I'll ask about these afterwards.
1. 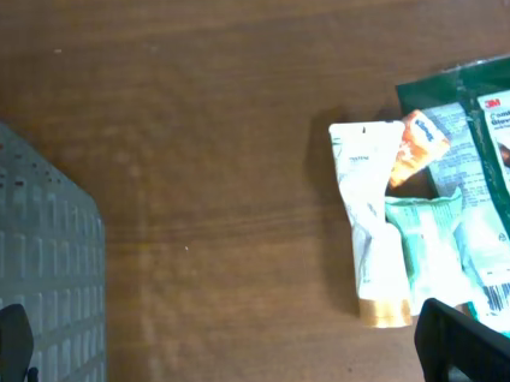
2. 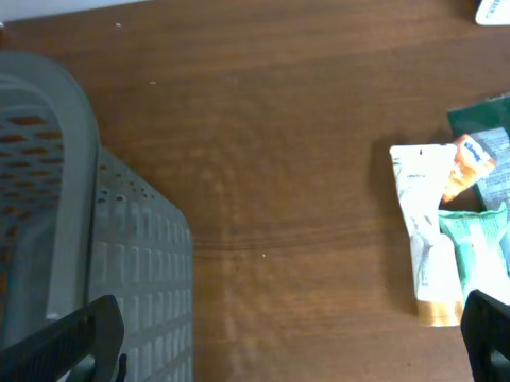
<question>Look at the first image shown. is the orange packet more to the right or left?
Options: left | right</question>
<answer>right</answer>
